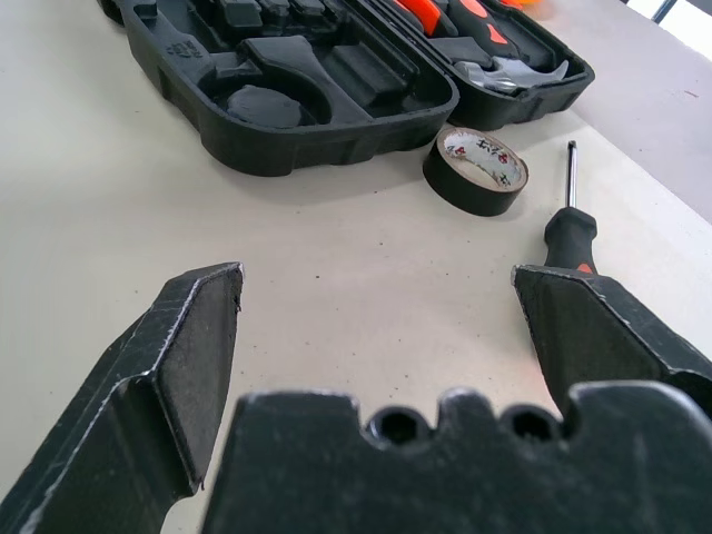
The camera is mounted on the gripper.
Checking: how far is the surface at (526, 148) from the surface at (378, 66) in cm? Approx. 11.0 centimeters
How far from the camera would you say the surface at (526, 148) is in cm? Approx. 28.6 centimeters
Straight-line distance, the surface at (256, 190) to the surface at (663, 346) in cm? Approx. 16.0 centimeters
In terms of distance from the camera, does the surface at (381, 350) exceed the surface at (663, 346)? Yes
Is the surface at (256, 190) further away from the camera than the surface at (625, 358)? Yes
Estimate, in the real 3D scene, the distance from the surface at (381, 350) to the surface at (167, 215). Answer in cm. Approx. 9.6 centimeters
